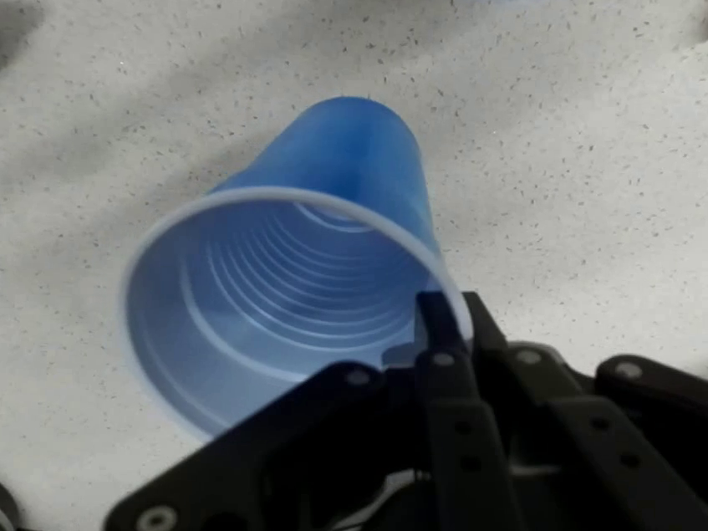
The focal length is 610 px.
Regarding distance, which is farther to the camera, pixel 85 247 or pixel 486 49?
pixel 85 247

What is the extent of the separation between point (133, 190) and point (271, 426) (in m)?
0.281

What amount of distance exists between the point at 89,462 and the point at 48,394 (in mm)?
86

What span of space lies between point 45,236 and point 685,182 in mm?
378

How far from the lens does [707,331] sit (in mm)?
420

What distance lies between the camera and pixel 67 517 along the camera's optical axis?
22.10 inches

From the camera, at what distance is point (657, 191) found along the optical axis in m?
0.356

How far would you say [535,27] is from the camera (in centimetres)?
30.2

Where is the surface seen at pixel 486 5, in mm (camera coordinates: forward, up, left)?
(296, 124, -63)

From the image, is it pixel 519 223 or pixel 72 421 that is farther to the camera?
pixel 72 421

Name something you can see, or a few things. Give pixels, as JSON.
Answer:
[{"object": "blue cup", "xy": [354, 145]}]

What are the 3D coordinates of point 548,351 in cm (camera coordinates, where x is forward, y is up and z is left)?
(13.2, -1.8, -4.2)

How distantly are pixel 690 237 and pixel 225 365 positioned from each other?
312 millimetres

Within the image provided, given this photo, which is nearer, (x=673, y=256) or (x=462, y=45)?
(x=462, y=45)

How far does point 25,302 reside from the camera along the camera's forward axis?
40.2 cm

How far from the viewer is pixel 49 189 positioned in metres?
0.352

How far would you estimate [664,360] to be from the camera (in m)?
0.436

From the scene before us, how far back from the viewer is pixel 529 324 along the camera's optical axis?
0.416 metres
